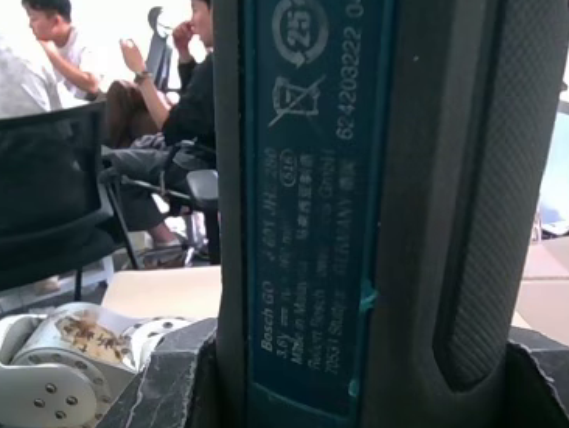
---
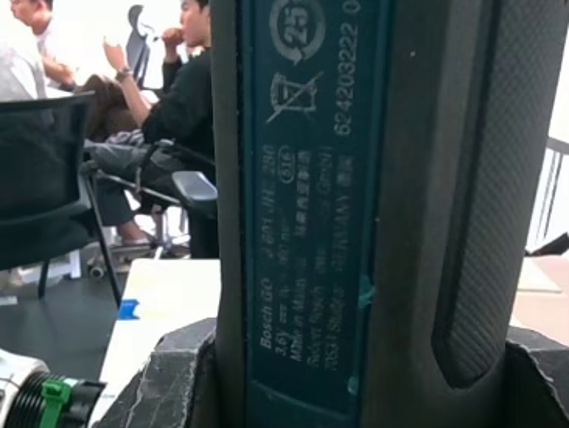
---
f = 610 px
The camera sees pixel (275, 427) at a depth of 3 inches.
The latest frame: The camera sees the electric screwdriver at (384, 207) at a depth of 2 inches.
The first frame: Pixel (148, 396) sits 3 inches from the camera.
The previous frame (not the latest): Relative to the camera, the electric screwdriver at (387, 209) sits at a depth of 2 inches.
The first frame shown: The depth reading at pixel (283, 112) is 2 inches.
